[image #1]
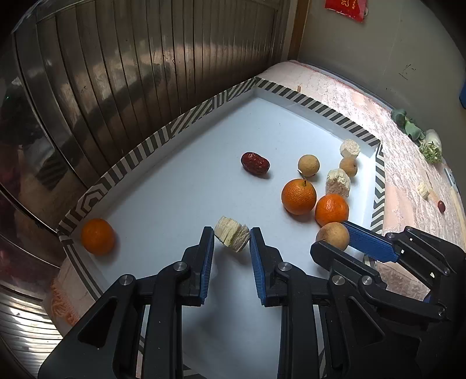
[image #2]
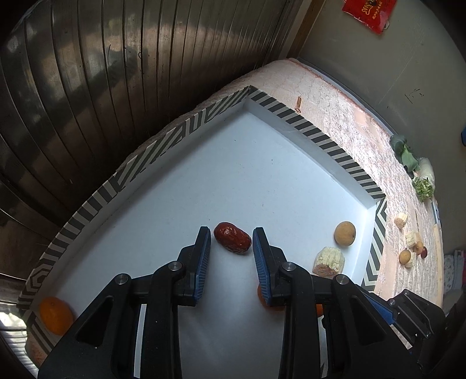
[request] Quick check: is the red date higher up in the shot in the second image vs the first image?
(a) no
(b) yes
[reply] a
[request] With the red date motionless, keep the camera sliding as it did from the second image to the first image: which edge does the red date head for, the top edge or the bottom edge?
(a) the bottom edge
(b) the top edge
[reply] b
